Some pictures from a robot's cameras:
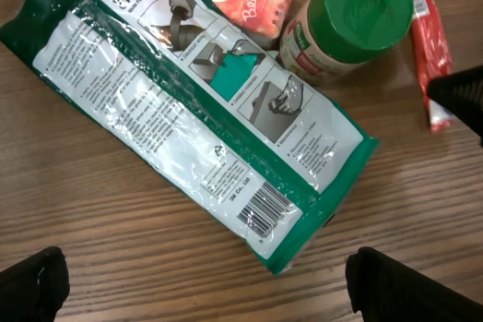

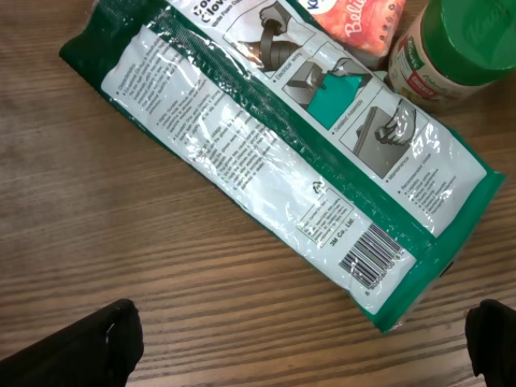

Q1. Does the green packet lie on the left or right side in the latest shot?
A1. right

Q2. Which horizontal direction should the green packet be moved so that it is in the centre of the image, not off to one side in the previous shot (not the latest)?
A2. right

